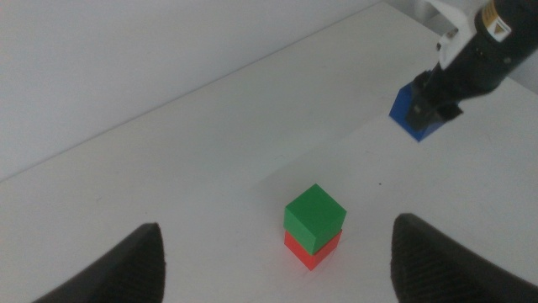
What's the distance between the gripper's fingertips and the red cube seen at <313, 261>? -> 355 mm, roughly.
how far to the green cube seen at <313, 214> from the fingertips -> The green cube seen at <313, 214> is 290 mm away.
